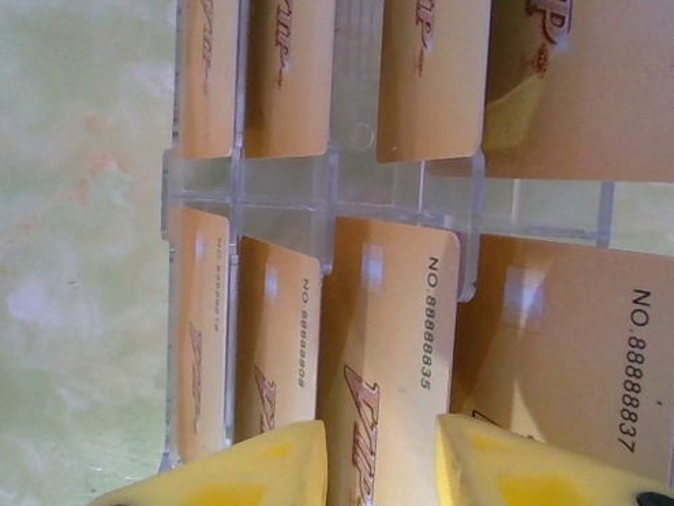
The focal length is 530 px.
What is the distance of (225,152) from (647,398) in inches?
4.21

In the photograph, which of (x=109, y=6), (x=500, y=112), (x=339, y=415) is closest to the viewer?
(x=500, y=112)

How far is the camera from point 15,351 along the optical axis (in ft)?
0.636

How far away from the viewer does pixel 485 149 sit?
0.100m

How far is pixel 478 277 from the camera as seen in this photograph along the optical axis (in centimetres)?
10.3

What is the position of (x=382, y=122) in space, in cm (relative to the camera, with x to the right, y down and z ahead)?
(1.1, -3.2, 12.8)

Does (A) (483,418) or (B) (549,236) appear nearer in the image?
(A) (483,418)

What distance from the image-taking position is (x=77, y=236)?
0.617 feet

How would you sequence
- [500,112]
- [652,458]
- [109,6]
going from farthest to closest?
[109,6]
[500,112]
[652,458]

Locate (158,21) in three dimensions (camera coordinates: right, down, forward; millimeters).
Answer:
(-59, -78, 178)

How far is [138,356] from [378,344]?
0.113 m

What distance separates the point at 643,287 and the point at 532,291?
0.020 metres

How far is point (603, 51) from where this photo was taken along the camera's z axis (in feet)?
0.256

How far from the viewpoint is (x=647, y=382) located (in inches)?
2.94

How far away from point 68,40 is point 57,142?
0.113ft

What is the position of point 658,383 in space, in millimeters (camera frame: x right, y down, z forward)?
(46, 19, 73)

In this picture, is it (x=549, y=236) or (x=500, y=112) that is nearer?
(x=500, y=112)

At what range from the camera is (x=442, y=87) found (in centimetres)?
9.6

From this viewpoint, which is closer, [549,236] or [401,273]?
[401,273]

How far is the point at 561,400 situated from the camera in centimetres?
8.7

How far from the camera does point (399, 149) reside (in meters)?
0.118

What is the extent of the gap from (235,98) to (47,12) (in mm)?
96

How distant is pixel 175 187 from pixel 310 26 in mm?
88
